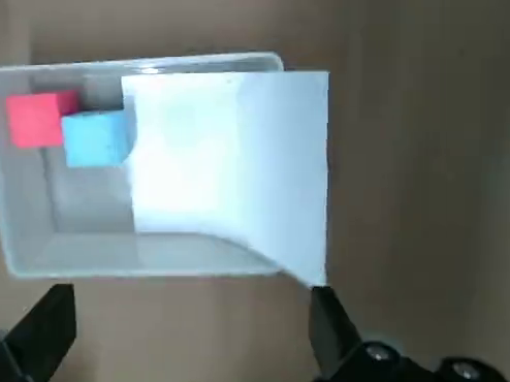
Operator: Would you say the blue block @ x=97, y=136 is wider than 10 cm? Answer yes or no.
Robot: no
Operator: What is the distance between the red block @ x=40, y=117 and the blue block @ x=97, y=136, measured point to point?
Robot: 7 cm
